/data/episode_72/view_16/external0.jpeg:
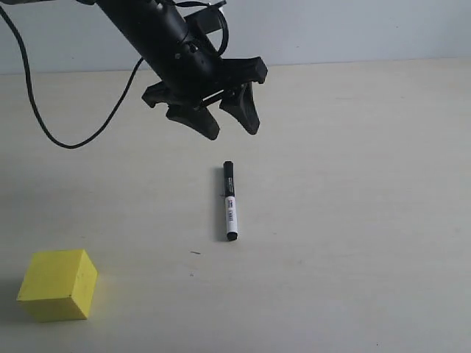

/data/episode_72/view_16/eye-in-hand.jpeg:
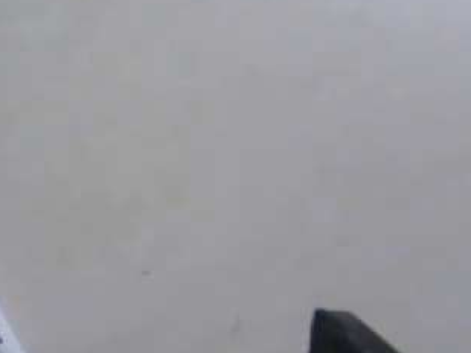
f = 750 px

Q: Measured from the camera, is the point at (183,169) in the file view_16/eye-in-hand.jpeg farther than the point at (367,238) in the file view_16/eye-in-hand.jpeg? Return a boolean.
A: False
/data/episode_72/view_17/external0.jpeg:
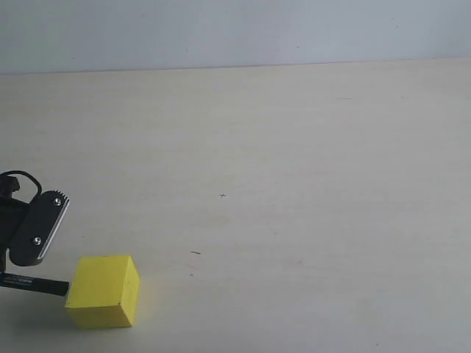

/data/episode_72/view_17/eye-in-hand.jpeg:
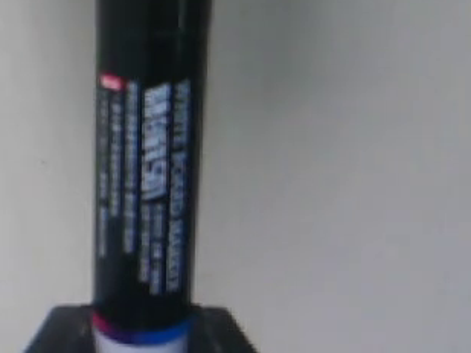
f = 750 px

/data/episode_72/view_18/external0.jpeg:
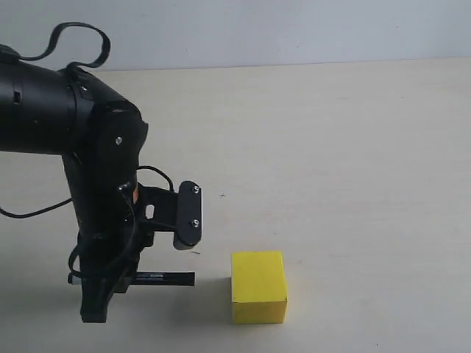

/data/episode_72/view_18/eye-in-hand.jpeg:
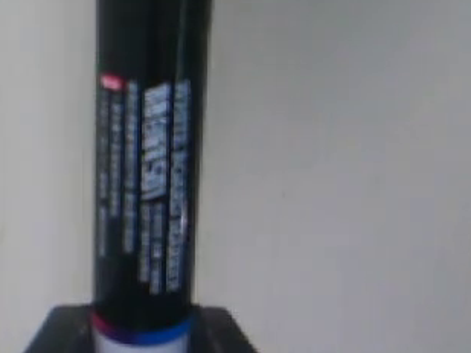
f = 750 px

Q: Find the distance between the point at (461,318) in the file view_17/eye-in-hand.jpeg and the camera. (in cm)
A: 19.9 cm.
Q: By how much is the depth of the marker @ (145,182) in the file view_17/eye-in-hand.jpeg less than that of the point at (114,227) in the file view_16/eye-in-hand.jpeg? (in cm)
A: 18.7 cm.
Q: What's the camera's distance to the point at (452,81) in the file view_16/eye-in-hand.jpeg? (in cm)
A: 36.3 cm.
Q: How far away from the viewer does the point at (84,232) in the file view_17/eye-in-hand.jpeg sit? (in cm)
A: 17.1 cm.
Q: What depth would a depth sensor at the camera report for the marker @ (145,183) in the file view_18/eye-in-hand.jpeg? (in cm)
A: 8.9 cm.
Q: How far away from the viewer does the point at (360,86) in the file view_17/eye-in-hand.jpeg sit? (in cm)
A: 15.9 cm.
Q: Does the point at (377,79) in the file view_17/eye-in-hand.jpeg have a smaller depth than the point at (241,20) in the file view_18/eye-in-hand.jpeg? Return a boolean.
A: False
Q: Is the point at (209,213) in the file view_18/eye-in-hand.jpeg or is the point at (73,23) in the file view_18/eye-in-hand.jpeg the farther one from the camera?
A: The point at (209,213) in the file view_18/eye-in-hand.jpeg.
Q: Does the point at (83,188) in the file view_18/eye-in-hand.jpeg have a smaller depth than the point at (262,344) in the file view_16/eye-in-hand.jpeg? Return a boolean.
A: True
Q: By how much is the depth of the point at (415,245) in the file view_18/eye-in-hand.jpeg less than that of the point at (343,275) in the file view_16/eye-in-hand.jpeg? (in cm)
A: 17.3 cm.
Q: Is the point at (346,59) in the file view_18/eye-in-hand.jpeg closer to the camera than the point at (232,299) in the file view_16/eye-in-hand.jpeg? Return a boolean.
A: True
